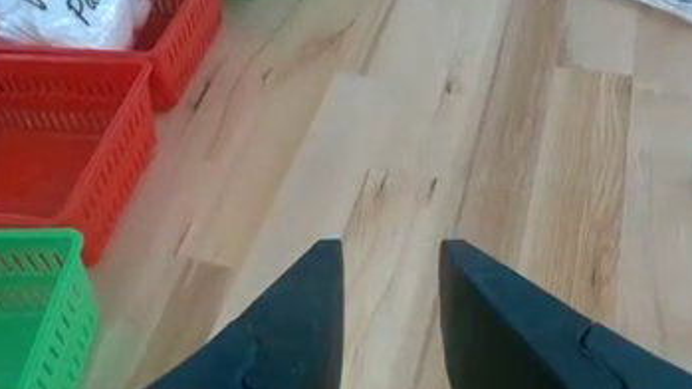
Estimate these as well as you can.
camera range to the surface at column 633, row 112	35 cm.
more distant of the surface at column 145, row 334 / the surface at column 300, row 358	The surface at column 145, row 334.
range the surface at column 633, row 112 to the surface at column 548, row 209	8 cm.
